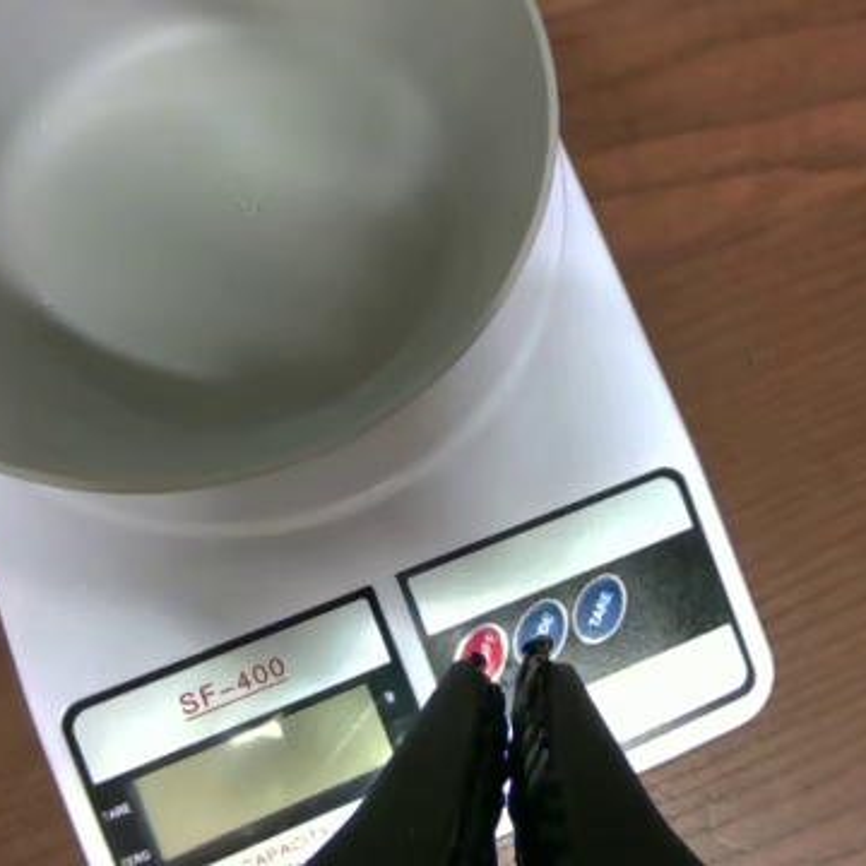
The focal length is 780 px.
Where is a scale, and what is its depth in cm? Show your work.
Position in the image: (239, 617)
Opposite edges: (30, 707), (681, 428)
Apparent size = √((681 - 30)² + (707 - 428)²) = 708 px
True size ≈ 14.9 cm
Distance from the camera = focal length · true size / apparent size = 780 · 14.9 / 708 = 16.4 cm
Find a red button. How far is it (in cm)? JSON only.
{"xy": [487, 641], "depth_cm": 17.1}
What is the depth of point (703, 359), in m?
0.207
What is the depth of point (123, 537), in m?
0.163
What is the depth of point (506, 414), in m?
0.175
